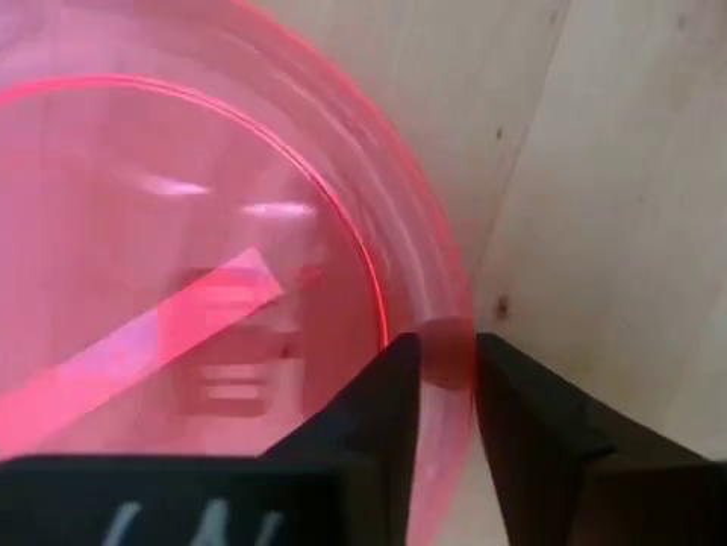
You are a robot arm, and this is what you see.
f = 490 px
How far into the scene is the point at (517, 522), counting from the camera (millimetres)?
78 mm
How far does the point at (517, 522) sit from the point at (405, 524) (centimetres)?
1.9 cm
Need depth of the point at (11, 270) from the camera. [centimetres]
12.1 cm
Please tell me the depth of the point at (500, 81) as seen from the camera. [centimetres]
9.3 cm
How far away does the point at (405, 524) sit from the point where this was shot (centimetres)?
7.6 cm
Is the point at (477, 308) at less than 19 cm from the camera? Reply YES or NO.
YES
